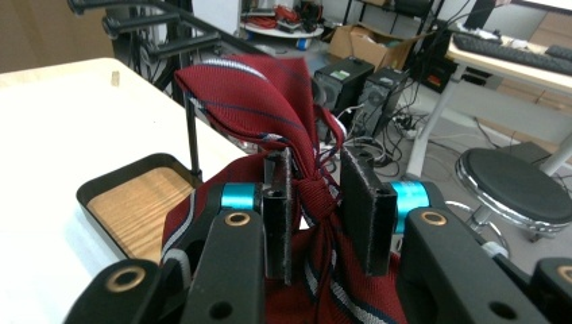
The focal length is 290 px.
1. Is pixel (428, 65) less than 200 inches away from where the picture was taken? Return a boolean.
true
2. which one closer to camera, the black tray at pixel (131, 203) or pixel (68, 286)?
pixel (68, 286)
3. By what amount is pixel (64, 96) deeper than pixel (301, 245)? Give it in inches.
12.9
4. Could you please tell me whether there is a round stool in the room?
Yes, there is a round stool with a black seat on the right side of the photo.
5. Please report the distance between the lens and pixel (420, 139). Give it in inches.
65.3
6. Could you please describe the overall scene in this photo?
A black gripper is holding a bunched piece of dark red fabric with grey and dark stripes beside a pale tabletop. A dark-rimmed tray with a wood-look base sits on the table, and black metal bars stand behind it. In the background there is a cluttered room with cables, a cardboard box, a desk with a keyboard and a round black stool.
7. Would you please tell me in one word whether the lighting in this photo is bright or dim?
Bright.
